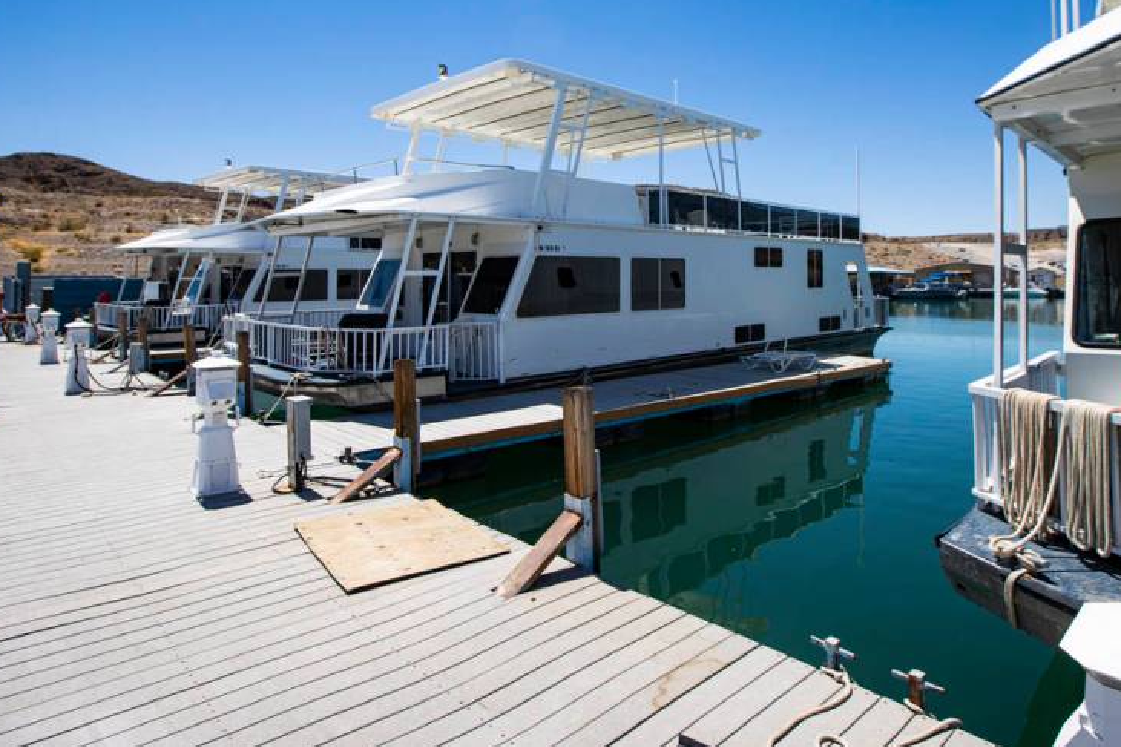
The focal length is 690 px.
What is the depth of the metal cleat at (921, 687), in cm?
318.8
